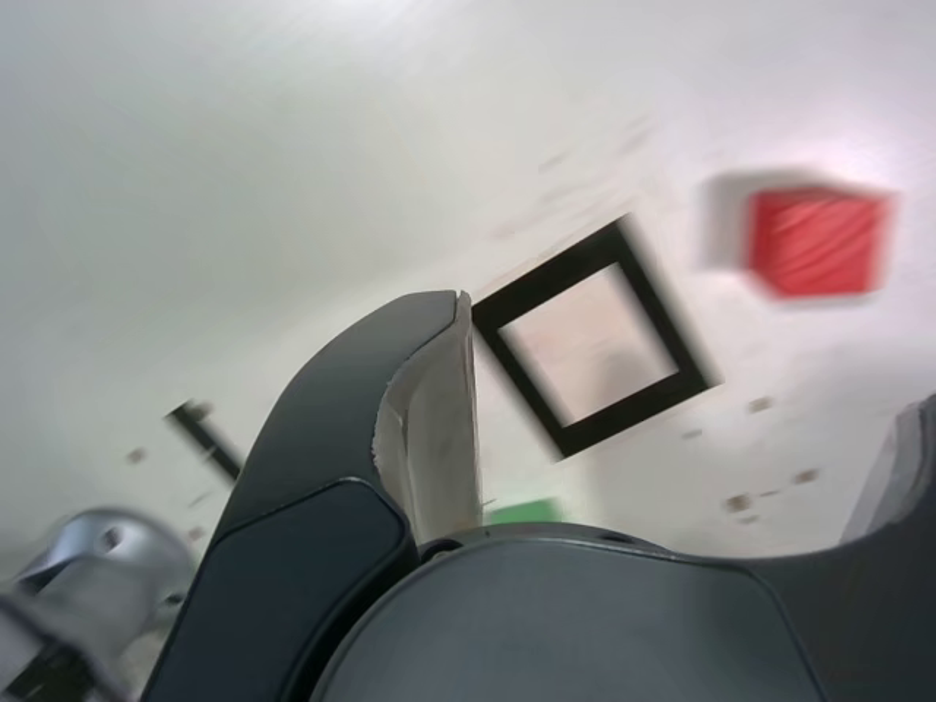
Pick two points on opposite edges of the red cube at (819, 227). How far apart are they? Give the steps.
Physical span: about 4.9 cm
Opposite edges: (819, 187), (819, 294)
Span in the image = 294 - 187 = 107 px
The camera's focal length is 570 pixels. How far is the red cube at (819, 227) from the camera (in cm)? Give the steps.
Depth = focal length * physical span / span in the image = 570 * 4.9 / 107 = 26.1 cm
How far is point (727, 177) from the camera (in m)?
0.265
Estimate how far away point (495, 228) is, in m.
0.286
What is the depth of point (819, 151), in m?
0.256
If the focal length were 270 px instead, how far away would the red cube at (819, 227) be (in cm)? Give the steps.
Depth = focal length * physical span / span in the image = 270 * 4.9 / 107 = 12.4 cm
